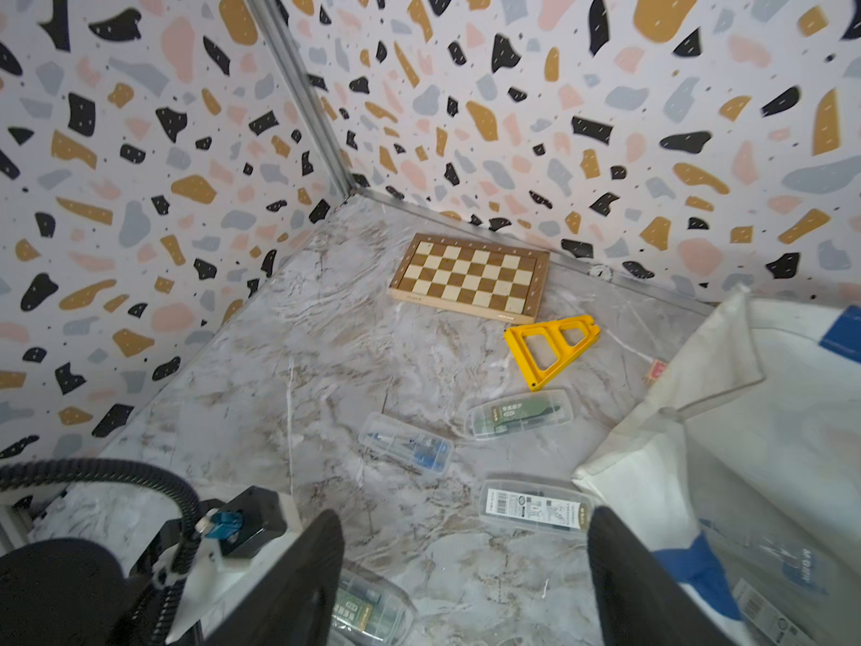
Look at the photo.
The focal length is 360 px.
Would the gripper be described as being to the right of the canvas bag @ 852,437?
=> Nope
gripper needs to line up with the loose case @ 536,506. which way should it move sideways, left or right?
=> Right
